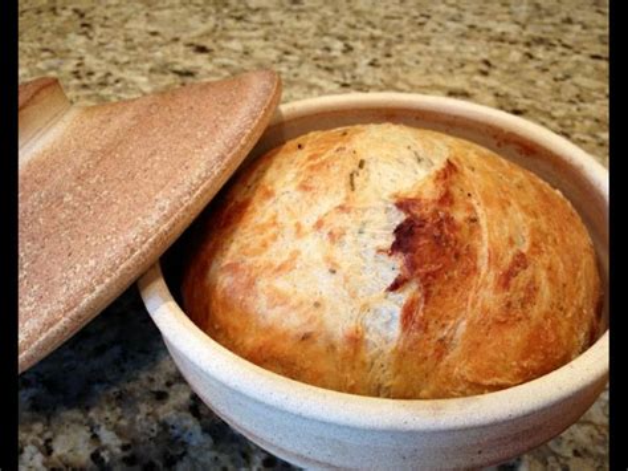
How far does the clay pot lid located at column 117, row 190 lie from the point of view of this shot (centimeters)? 53.3
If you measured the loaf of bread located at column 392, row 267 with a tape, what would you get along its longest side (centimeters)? 20.1
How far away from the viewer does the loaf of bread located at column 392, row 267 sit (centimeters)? 51.3
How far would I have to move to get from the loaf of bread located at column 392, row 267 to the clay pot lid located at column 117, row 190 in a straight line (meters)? 0.144
